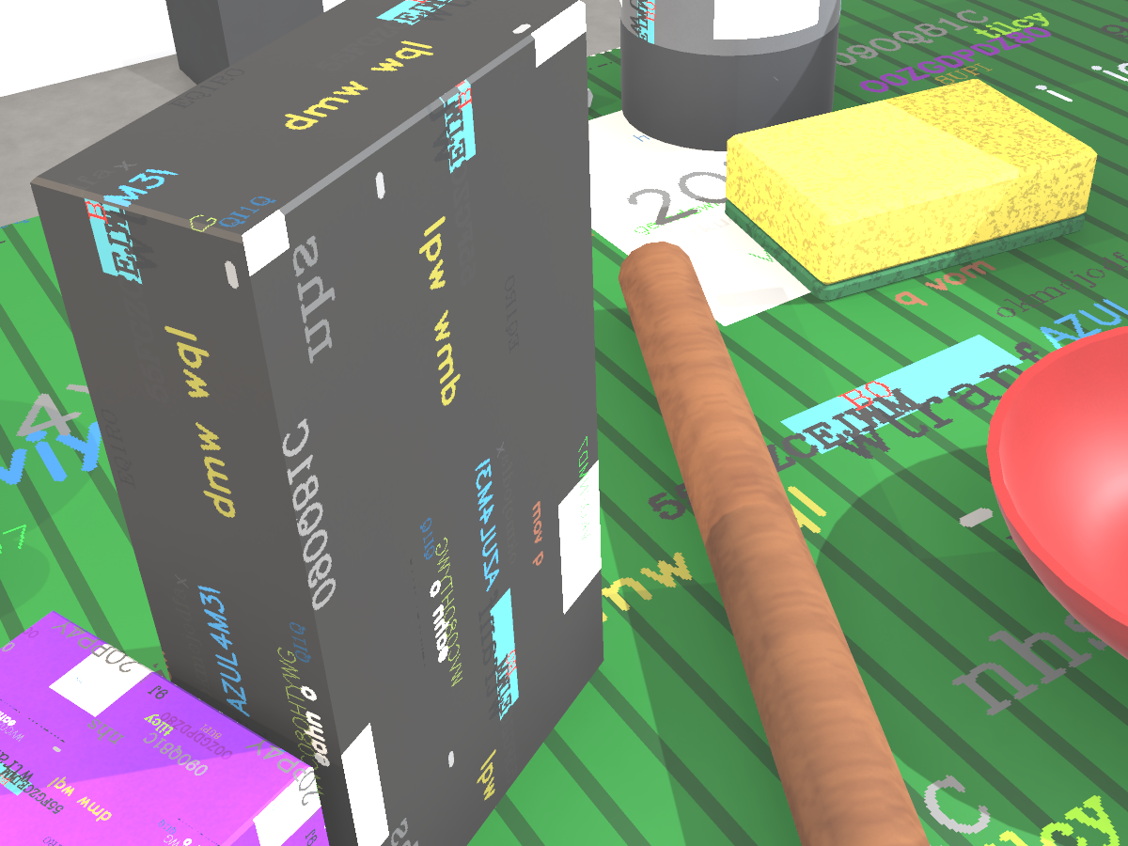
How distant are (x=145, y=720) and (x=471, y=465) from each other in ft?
0.243

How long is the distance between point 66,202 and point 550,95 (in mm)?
89

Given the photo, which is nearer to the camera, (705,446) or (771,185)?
(705,446)

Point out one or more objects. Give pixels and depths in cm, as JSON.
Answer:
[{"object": "sponge", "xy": [905, 186], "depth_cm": 49.1}]

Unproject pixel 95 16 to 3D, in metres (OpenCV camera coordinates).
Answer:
(-0.922, -0.800, 2.907)

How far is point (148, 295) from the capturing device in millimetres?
217

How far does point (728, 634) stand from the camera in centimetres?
37.3

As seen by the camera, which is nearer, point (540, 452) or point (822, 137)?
point (540, 452)

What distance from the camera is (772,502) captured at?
0.375 m

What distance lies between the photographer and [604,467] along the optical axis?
1.404ft

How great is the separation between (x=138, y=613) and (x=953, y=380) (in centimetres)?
25.0

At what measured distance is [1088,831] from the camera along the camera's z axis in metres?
0.321

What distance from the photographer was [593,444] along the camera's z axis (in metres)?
0.323

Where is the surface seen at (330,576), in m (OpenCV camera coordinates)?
(-0.038, 0.025, 0.243)

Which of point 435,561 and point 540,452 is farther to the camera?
point 540,452

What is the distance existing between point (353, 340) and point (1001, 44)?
20.06 inches

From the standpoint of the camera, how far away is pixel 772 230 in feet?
1.679

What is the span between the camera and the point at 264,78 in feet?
0.793
